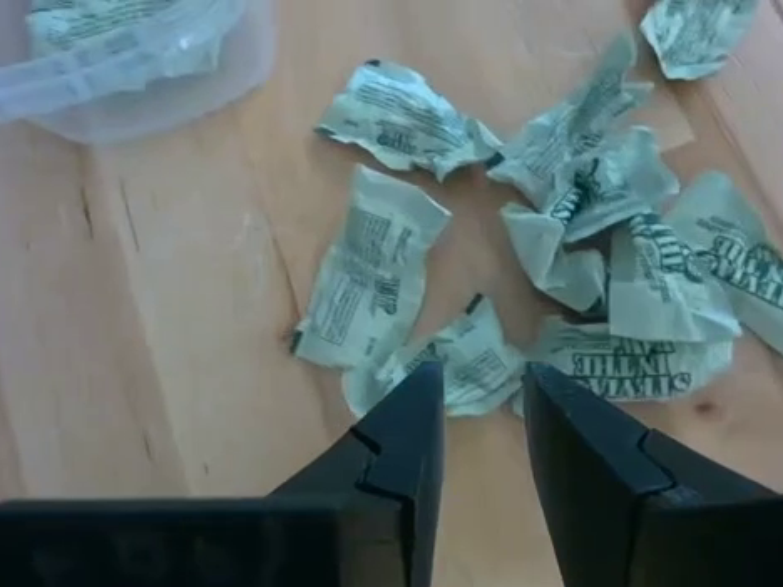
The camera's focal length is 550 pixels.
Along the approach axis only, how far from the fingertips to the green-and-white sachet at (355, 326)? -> Approx. 1.8 inches.
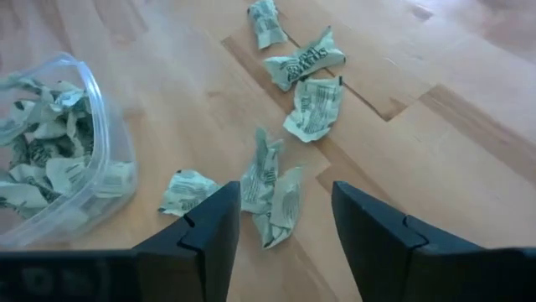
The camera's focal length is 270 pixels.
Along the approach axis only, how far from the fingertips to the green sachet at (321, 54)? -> Approx. 4.1 inches.
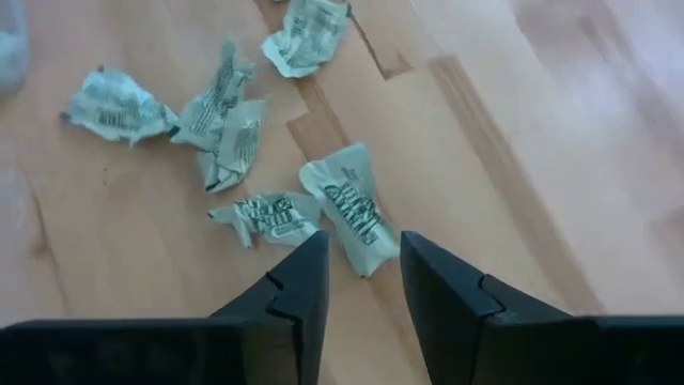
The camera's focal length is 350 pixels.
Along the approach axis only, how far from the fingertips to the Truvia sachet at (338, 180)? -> Approx. 2.3 inches.
